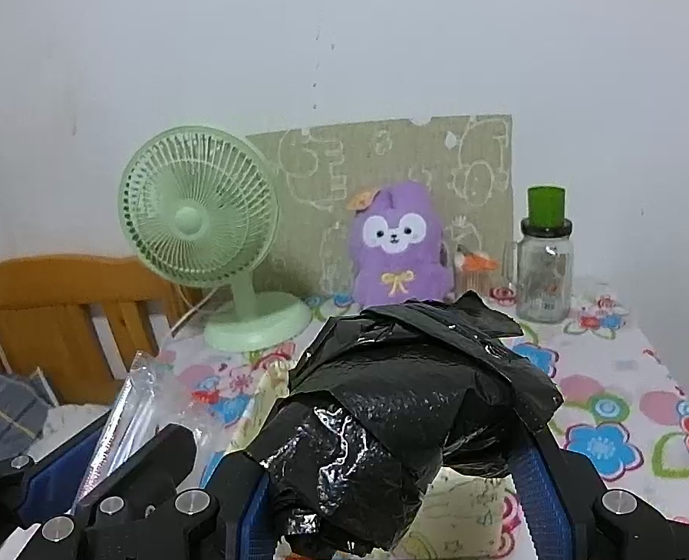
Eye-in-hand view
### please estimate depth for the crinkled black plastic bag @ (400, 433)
8.6 cm.

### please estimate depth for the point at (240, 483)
8.3 cm.

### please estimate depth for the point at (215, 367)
63.1 cm.

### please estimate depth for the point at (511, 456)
9.7 cm.

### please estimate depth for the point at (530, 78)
62.7 cm.

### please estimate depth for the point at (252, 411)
37.0 cm.

